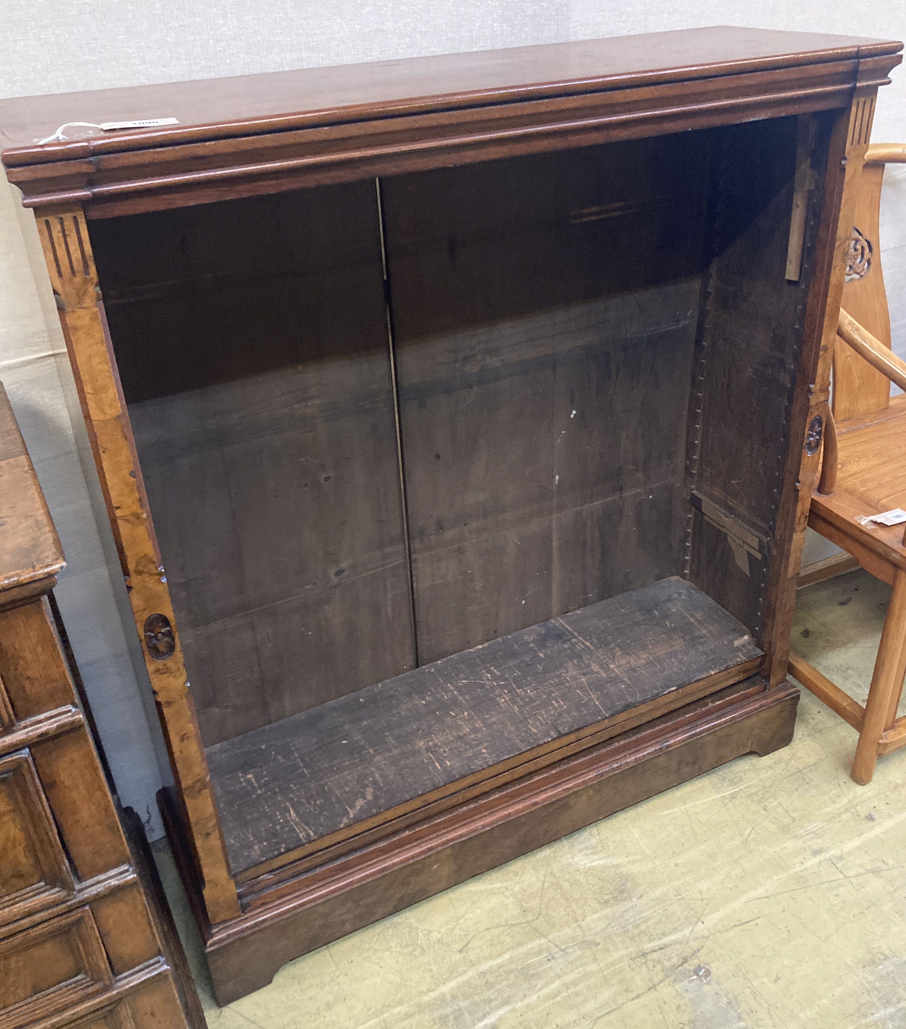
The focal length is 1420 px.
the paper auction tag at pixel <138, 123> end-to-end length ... 0.09 m.
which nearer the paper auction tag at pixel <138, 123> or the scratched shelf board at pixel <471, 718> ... The paper auction tag.
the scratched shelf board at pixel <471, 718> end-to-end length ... 0.86 m.
